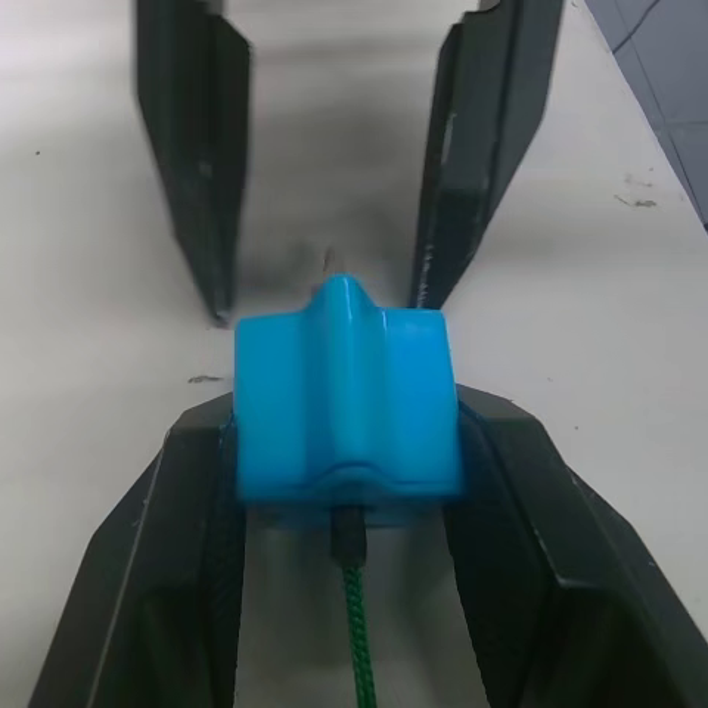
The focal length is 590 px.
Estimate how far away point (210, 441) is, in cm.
7.3
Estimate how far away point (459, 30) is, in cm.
8.9
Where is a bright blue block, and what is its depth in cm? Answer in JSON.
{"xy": [344, 379], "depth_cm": 7.5}
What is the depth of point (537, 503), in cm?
6.4
